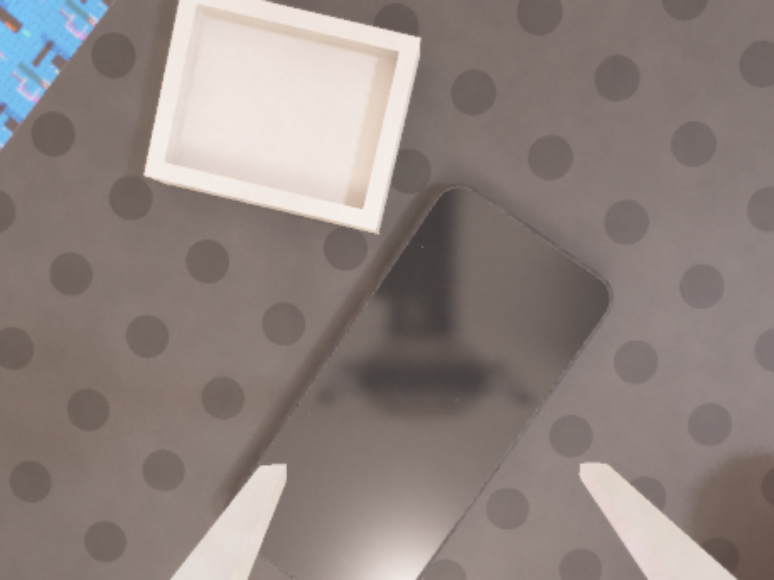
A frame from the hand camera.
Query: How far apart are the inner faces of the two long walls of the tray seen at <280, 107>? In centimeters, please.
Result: 5.2
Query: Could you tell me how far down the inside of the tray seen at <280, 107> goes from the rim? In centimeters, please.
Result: 0.8
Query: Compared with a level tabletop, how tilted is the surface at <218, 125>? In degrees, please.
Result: 0
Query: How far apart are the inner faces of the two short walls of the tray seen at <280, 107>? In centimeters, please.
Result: 6.7
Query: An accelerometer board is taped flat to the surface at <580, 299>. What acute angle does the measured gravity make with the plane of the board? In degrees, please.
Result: 90
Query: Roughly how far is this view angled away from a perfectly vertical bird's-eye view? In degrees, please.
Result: 3
